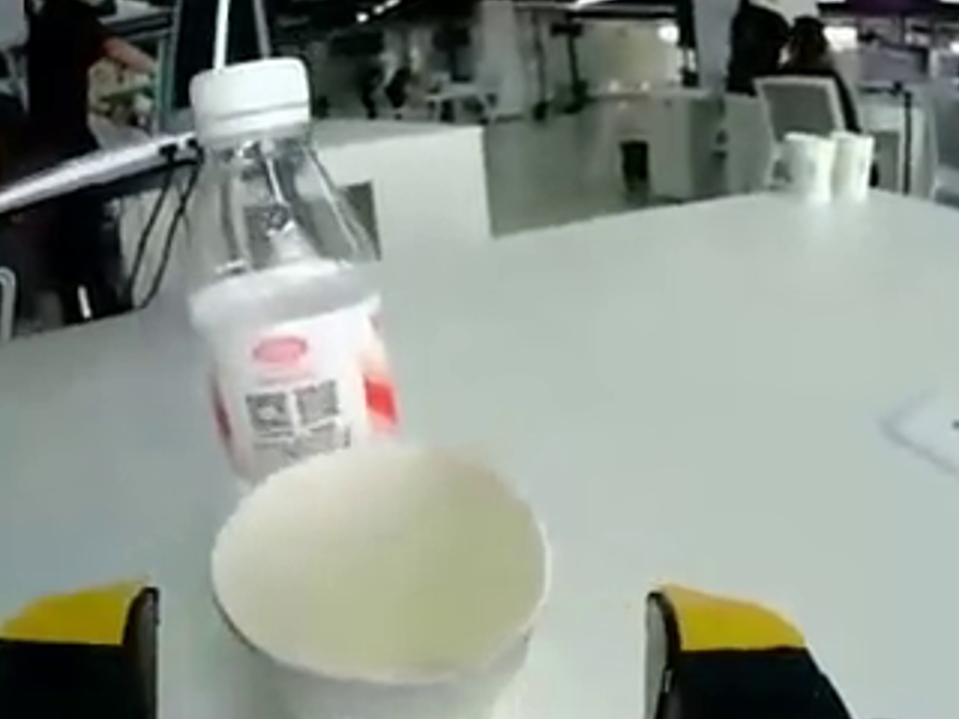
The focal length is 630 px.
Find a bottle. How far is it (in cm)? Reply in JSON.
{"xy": [283, 301], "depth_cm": 15.9}
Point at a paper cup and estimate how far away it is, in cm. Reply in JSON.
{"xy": [382, 570], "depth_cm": 11.9}
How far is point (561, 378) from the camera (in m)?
0.348
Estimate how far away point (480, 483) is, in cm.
14.0
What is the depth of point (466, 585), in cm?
11.1
